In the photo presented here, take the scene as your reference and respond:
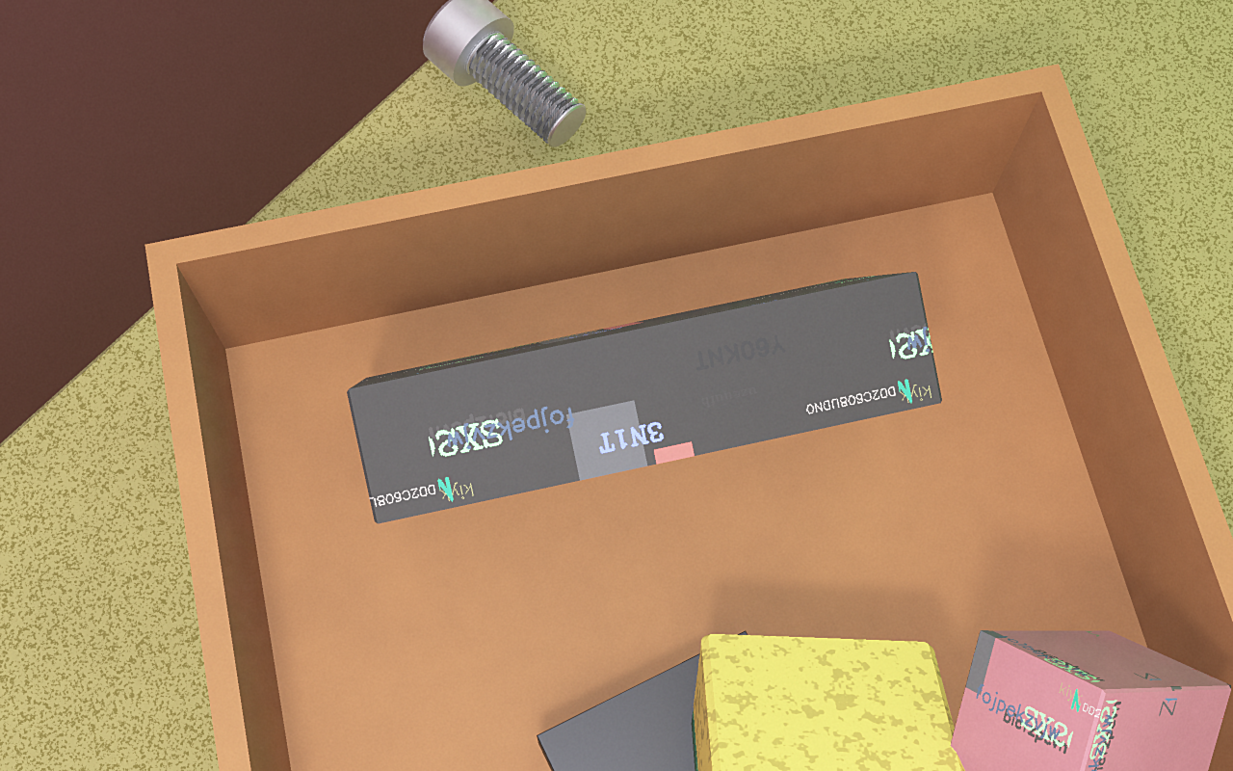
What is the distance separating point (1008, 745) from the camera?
1.471 ft

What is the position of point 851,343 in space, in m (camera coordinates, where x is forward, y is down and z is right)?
(0.485, -0.012, 0.069)

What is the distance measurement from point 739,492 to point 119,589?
0.211m

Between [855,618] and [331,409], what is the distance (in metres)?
0.193

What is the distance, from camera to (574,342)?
0.477m

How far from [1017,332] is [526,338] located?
174 millimetres

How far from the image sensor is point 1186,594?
0.507m

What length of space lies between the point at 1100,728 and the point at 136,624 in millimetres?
311

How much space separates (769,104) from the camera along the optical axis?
2.039 feet

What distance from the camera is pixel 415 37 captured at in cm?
125.2

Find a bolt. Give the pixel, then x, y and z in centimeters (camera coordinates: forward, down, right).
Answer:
[500, 67], at (60.0, -11.5, -4.2)

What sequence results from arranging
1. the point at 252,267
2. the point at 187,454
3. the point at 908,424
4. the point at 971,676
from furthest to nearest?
the point at 908,424
the point at 252,267
the point at 187,454
the point at 971,676

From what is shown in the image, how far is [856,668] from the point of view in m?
0.489

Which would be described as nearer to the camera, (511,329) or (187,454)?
(187,454)

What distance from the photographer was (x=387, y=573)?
55.4 centimetres

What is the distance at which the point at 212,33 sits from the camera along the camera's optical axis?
1.041 m

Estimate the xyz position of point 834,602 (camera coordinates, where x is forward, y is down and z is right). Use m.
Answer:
(0.552, 0.073, 0.073)

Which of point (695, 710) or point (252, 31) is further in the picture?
point (252, 31)
